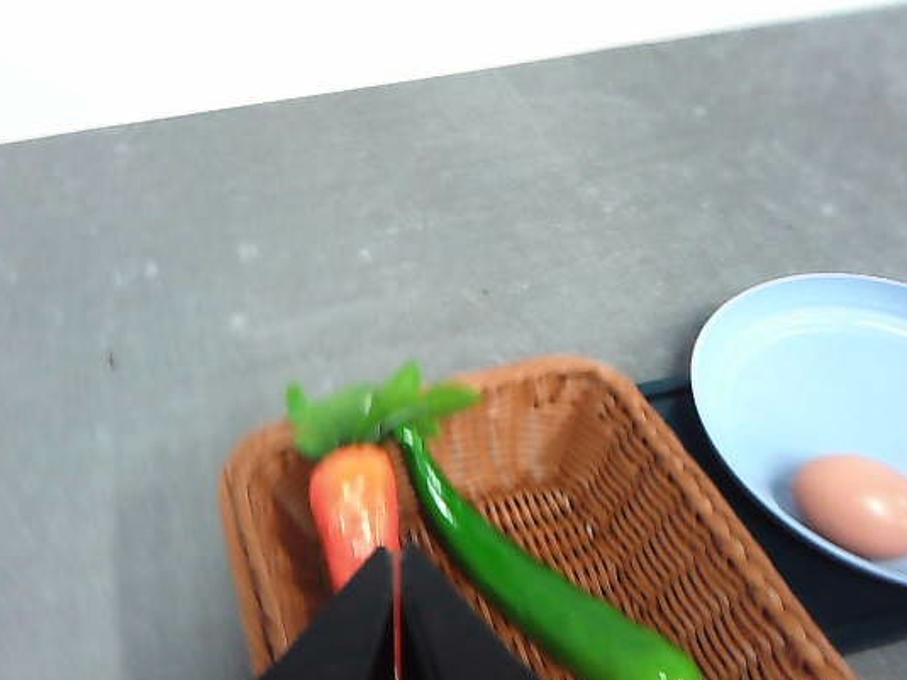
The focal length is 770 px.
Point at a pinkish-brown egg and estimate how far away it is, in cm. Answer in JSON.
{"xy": [860, 504], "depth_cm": 35.0}
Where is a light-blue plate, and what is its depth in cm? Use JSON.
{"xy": [792, 382], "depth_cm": 44.8}
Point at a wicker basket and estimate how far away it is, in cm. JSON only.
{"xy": [572, 465], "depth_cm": 38.6}
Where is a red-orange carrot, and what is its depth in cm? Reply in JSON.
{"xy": [355, 507], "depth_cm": 31.6}
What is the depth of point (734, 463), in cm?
39.4
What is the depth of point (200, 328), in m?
0.491
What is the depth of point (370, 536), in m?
0.314
